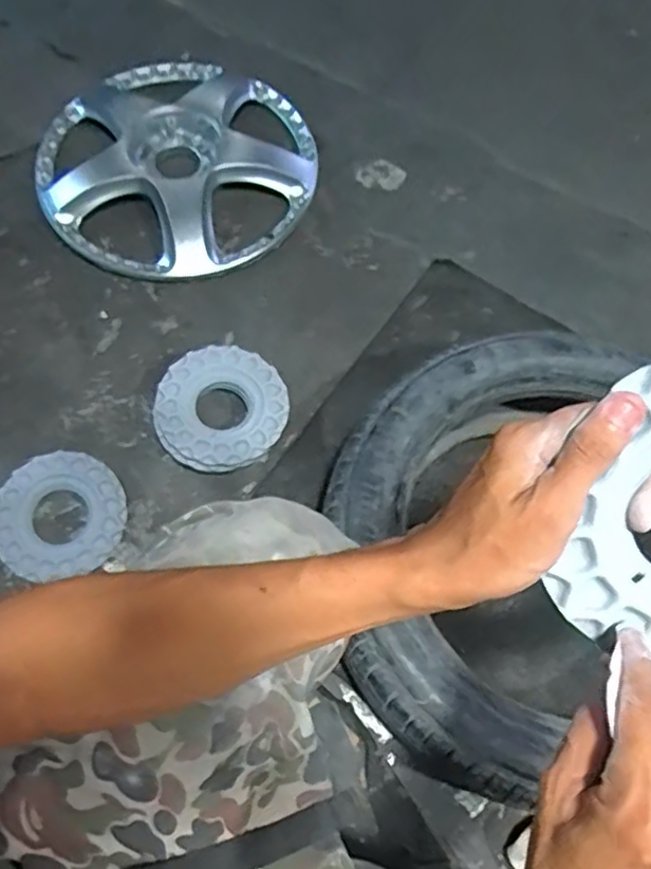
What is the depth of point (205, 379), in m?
0.846
